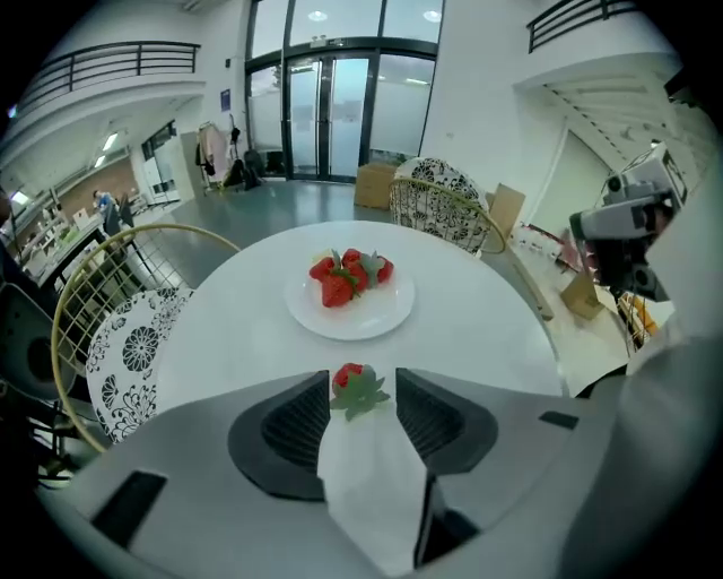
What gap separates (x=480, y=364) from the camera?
146 mm

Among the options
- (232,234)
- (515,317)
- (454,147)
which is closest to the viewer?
(515,317)

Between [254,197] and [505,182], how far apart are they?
14.294ft

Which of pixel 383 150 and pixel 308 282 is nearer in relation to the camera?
pixel 308 282

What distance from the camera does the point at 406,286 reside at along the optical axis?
0.209 meters

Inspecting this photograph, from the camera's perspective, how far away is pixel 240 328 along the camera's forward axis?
6.06 inches

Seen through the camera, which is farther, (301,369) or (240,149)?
(240,149)

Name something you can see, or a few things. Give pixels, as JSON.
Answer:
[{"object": "loose strawberry", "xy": [343, 376]}]

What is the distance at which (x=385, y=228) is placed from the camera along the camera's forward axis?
1.109ft

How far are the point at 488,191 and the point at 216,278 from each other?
3.651 m

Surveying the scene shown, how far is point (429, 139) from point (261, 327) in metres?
3.261

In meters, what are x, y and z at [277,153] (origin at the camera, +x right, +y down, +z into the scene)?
(-1.751, -2.712, 2.682)

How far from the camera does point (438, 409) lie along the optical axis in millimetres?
68

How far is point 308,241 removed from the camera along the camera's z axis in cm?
27.9

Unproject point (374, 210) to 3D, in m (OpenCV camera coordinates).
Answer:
(0.139, -1.085, 2.273)

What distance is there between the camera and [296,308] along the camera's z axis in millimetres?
174

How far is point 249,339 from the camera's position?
5.77 inches

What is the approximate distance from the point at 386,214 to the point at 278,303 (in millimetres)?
2325
